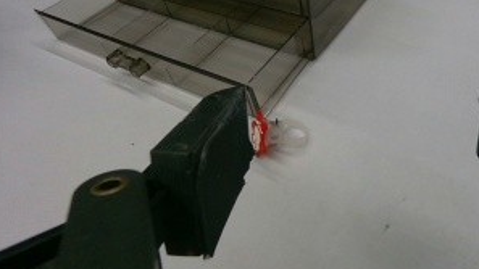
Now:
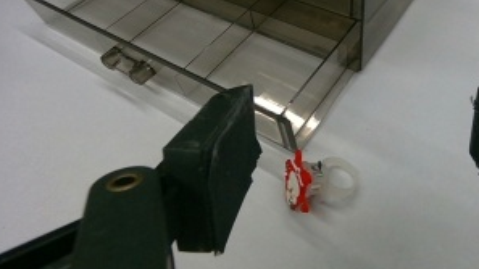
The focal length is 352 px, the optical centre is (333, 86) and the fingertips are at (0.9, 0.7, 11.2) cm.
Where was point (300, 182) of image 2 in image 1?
[260, 131]
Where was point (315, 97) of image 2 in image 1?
[277, 79]
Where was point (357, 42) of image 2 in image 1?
[309, 36]
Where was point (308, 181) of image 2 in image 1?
[266, 129]
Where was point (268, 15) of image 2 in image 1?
[240, 20]
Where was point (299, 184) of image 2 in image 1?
[259, 133]
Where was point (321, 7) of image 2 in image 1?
[280, 9]
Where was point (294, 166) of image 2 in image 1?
[256, 122]
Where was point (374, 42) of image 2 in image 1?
[326, 37]
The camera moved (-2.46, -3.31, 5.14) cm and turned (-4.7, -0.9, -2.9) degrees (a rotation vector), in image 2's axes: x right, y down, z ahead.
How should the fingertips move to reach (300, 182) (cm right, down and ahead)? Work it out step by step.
Match in image 1: (260, 131)
Lens distortion: small
Without the rotation = (260, 131) rotated by (4.7, 0.9, 2.9) degrees = (265, 98)
Parallax in y = 98 - 182 = -84 px
Pixels from centre = 98 - 86 = 12 px
Depth = (focal length * move down - pixels from centre * move ahead) / parallax = (352 * (-3.31) - 12 * 5.14) / (-84) = (-1165.12 - 61.68) / (-84) = -1226.8 / (-84) = 14.6 cm
Right of the camera = (x - centre x) * depth / focal length = (300 - 333) * 14.6 / 352 = -1.4 cm
Down from the camera = (y - centre y) * depth / focal length = (182 - 86) * 14.6 / 352 = 4.0 cm
From the fingertips = (right, down, depth) - fingertips = (-1.4, 4.0, 14.6) - (0.9, 0.7, 11.2) = (-2.3, 3.3, 3.4) cm
Would closing now pinch that exact spot? no
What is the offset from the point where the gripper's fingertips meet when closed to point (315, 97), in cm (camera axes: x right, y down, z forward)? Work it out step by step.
Match in image 1: (277, 79)
Lens distortion: small
Without the rotation = (277, 79) rotated by (4.7, 0.9, 2.9) degrees = (284, 47)
Parallax in y = 47 - 97 = -50 px
Pixels from centre = 47 - 86 = -39 px
Depth = (focal length * move down - pixels from centre * move ahead) / parallax = (352 * (-3.31) - (-39) * 5.14) / (-50) = (-1165.12 - (-200.46)) / (-50) = -964.66 / (-50) = 19.3 cm
Right of the camera = (x - centre x) * depth / focal length = (315 - 333) * 19.3 / 352 = -1.0 cm
Down from the camera = (y - centre y) * depth / focal length = (97 - 86) * 19.3 / 352 = 0.6 cm
From the fingertips = (right, down, depth) - fingertips = (-1.0, 0.6, 19.3) - (0.9, 0.7, 11.2) = (-1.9, -0.1, 8.1) cm
Would closing now pinch that exact spot? no
